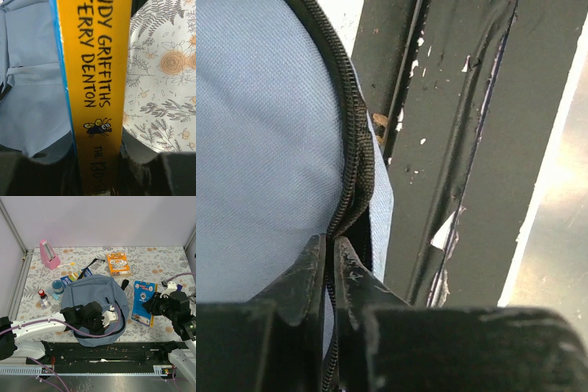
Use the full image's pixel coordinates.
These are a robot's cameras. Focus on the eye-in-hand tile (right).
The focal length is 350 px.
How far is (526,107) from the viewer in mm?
271

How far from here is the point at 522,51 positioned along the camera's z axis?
26.2 centimetres

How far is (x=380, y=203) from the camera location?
5.88 inches

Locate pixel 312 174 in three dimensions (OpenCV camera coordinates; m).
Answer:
(-0.033, -0.009, 0.144)

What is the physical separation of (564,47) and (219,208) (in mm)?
259

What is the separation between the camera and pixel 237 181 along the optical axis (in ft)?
0.505

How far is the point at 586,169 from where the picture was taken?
0.992 feet

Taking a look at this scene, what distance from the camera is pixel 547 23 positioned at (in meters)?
0.265

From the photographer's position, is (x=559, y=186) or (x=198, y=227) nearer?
(x=198, y=227)

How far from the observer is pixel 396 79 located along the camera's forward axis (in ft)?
0.776

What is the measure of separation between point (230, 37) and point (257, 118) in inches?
1.25

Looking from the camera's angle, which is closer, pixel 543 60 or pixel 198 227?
pixel 198 227

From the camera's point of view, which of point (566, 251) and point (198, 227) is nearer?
point (198, 227)

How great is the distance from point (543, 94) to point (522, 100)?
0.059 ft

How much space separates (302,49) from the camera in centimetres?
12.6

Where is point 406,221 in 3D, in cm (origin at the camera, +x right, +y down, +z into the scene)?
(0.9, 1.8, 25.4)

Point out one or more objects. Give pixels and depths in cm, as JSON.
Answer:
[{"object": "black rail", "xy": [446, 123], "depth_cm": 25.3}]

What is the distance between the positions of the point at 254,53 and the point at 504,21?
0.190 metres
